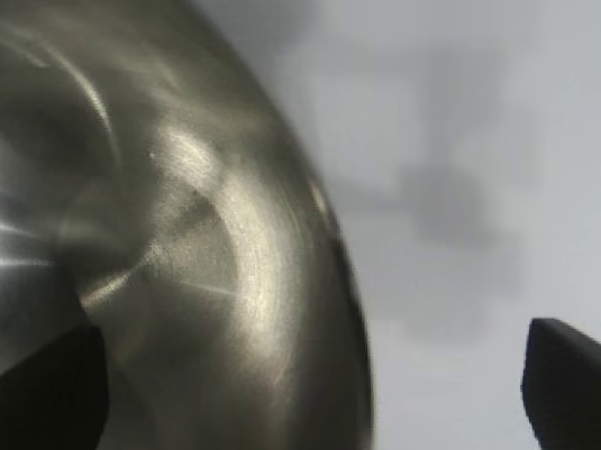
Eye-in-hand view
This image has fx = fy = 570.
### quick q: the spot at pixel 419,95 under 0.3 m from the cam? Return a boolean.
true

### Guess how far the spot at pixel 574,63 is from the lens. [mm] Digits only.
193

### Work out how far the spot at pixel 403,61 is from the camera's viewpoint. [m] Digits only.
0.207

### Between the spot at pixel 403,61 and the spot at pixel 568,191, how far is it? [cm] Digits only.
7.2

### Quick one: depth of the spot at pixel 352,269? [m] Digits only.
0.214

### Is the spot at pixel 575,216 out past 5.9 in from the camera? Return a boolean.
true

